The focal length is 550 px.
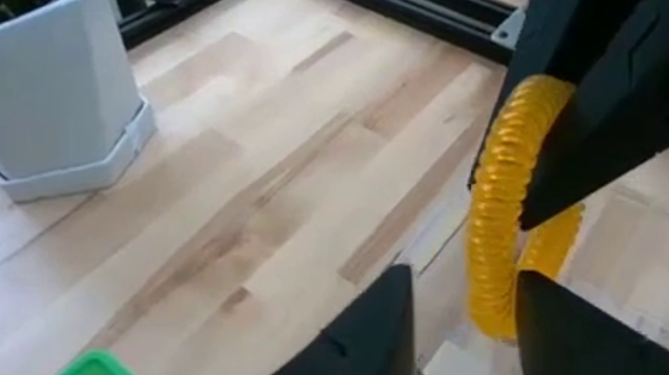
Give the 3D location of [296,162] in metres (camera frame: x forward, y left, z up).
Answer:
(0.475, 0.030, 0.021)

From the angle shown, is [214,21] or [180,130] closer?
[180,130]

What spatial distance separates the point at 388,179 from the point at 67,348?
0.824ft

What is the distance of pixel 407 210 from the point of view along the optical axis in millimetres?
434

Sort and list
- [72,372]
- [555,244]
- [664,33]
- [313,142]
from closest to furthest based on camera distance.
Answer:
[664,33] → [555,244] → [72,372] → [313,142]

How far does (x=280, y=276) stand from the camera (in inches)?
15.75

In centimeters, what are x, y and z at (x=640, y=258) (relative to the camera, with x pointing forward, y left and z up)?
(38.3, -22.9, -5.3)

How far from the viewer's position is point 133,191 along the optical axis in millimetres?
459

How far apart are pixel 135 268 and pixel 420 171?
8.95 inches

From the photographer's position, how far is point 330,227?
427 mm

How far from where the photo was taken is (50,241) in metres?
0.432

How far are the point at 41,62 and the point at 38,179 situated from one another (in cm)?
10.3

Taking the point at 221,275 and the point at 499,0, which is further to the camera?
the point at 499,0

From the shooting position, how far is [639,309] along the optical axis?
357mm

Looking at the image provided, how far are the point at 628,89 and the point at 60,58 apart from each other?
14.30 inches

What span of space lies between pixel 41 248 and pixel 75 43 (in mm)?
150

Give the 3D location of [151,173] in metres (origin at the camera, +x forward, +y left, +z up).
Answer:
(0.473, 0.145, 0.011)

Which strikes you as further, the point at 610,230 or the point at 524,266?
the point at 610,230

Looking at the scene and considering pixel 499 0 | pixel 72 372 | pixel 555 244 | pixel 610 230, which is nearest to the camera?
pixel 555 244

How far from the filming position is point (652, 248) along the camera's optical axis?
1.278 feet

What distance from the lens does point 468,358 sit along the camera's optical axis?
35.3 centimetres

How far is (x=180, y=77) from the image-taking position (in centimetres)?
55.5

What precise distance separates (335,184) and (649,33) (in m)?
0.357
